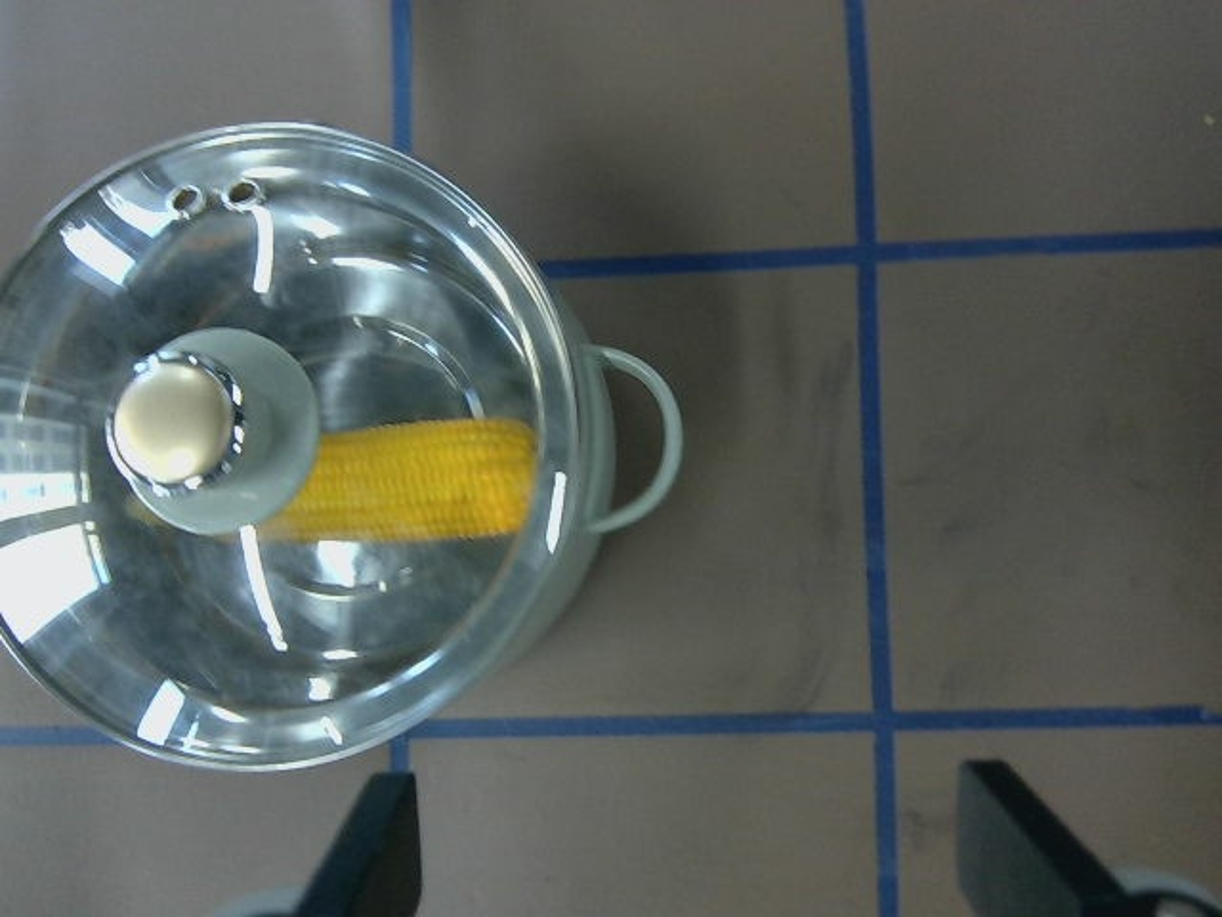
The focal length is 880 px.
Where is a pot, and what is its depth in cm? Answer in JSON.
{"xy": [308, 440], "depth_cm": 28.6}
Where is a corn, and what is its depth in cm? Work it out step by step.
Position in the image: (430, 478)
Edges: (394, 424), (399, 538)
Span in pixels = √((399 - 394)² + (538 - 424)²) = 114 px
Actual span ≈ 4.9 cm
Depth = focal length · actual span / span in pixels = 880 · 4.9 / 114 = 37.8 cm
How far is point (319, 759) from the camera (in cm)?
32.2
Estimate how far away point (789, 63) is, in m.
0.456
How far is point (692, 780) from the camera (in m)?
0.436
